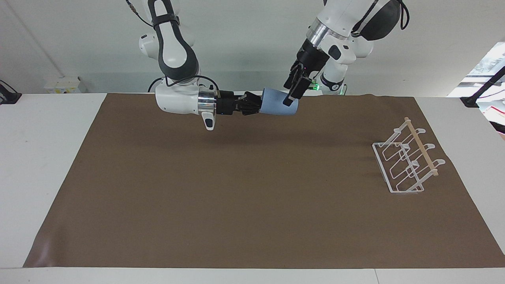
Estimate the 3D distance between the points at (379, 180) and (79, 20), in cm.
192.1
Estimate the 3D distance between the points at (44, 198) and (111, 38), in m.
1.162
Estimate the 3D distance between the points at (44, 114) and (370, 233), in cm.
148.5
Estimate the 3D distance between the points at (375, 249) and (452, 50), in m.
1.792
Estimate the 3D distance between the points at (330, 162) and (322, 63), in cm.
53.3
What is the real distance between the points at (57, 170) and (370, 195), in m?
1.238
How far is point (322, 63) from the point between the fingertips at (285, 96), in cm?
14.4
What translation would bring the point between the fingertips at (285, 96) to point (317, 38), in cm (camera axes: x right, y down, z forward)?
5.2, -10.4, -14.9
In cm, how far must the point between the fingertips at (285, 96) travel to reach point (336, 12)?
24.9
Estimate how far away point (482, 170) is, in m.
1.019
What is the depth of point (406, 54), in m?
1.816
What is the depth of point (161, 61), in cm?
63.0
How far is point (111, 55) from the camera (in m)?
1.722
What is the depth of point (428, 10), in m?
1.542
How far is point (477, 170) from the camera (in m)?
1.019
